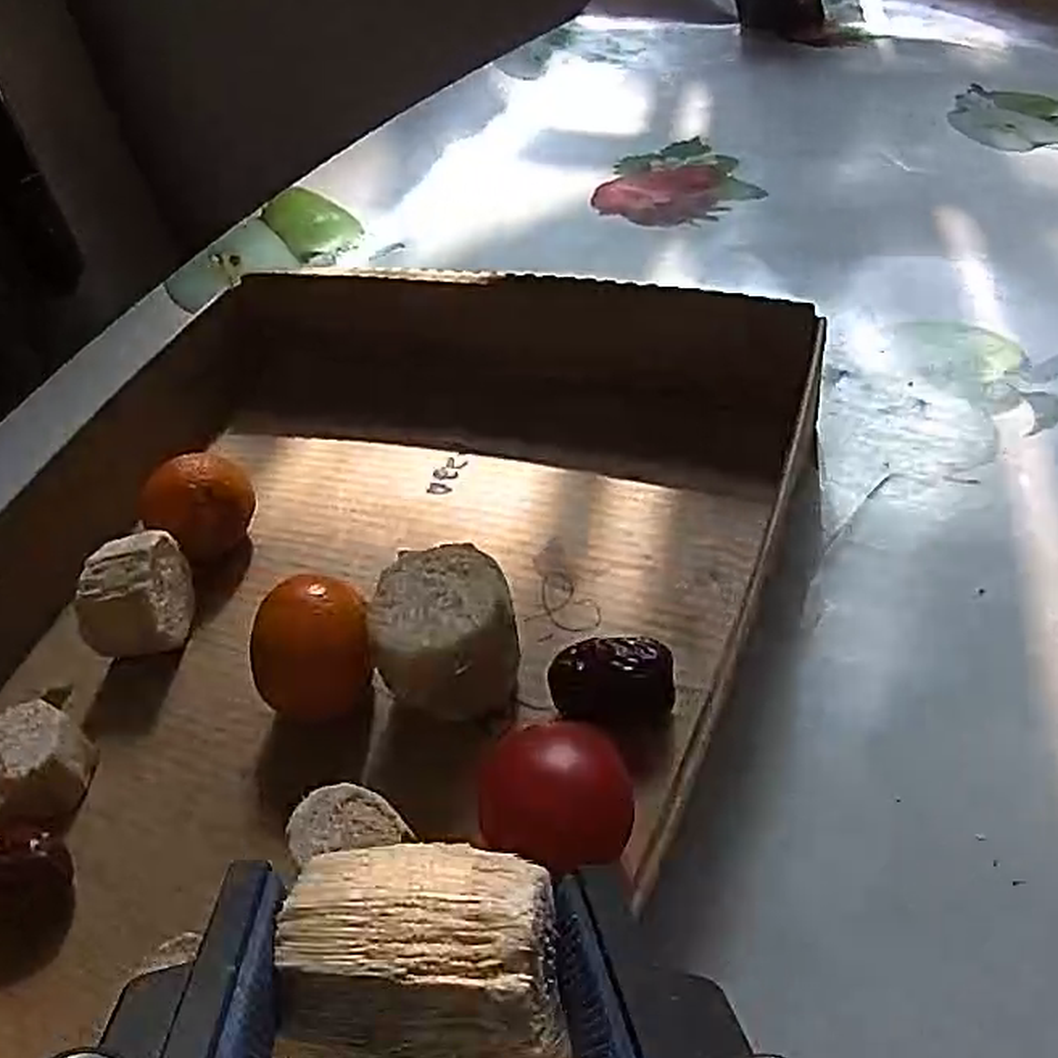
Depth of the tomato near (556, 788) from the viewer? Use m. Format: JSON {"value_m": 0.174}
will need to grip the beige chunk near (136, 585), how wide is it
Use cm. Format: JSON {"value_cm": 3.1}
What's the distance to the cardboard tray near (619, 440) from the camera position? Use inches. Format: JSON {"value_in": 10.5}
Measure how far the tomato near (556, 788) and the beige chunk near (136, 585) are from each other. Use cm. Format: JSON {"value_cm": 12.2}
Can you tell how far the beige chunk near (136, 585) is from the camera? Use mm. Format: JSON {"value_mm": 240}
